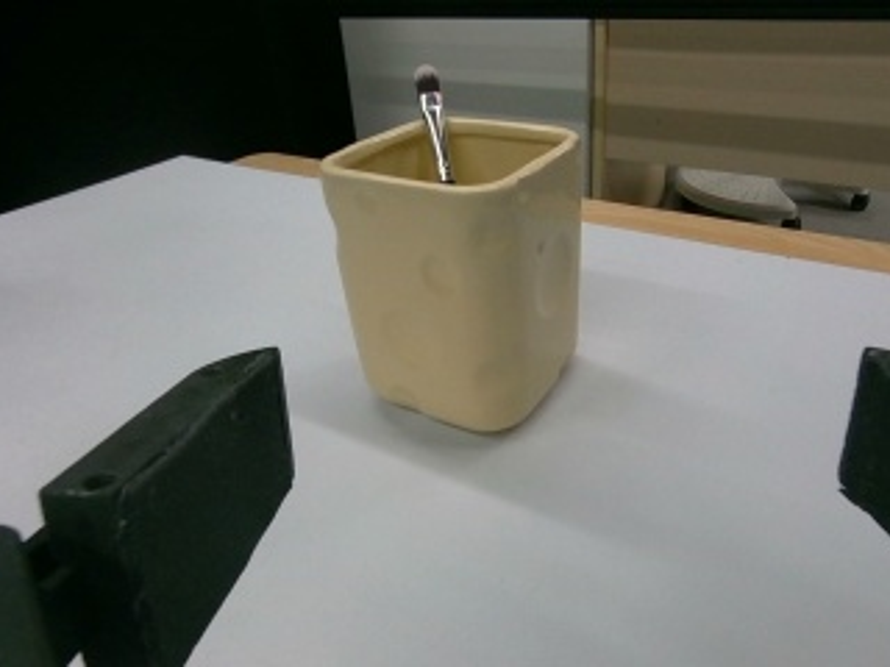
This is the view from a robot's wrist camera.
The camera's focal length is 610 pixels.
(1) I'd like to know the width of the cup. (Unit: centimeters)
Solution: Probably around 9.4 cm.
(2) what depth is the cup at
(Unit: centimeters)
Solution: Maybe 20.3 cm.
